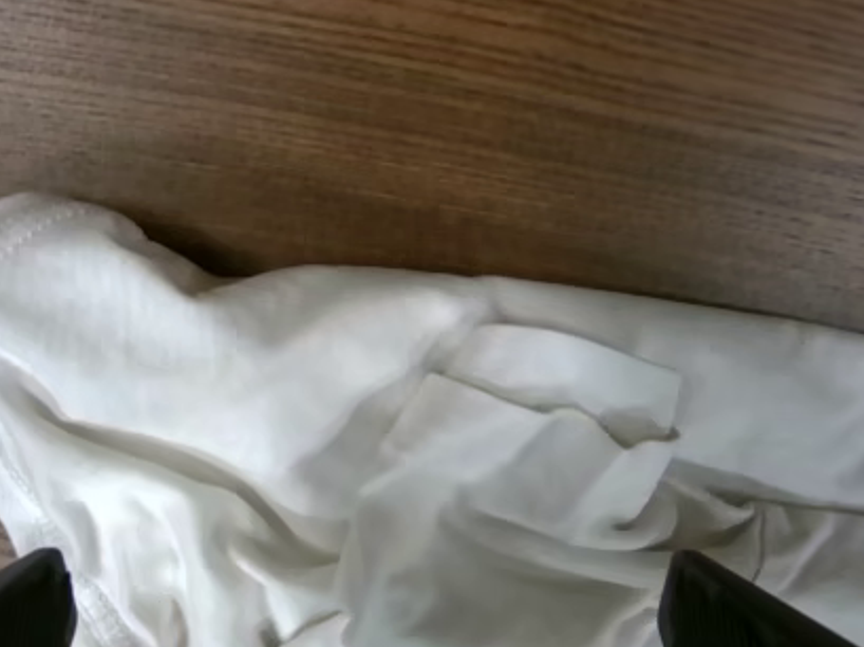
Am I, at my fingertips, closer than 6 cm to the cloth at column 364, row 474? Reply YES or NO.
NO

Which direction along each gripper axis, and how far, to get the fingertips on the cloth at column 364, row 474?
left: 0.2 cm, down: 4.3 cm, forward: 8.2 cm

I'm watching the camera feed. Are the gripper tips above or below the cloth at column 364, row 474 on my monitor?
below

